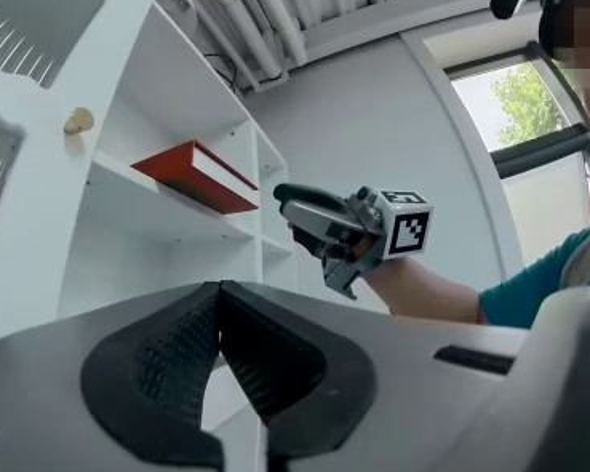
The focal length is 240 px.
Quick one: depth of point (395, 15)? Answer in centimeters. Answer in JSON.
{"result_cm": 105.3}
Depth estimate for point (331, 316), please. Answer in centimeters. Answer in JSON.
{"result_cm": 8.9}
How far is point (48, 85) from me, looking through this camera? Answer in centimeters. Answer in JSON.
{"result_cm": 9.8}
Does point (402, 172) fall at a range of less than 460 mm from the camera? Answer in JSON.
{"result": false}
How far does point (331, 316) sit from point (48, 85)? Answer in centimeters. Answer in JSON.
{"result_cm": 24.5}
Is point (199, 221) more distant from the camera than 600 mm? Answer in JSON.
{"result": false}
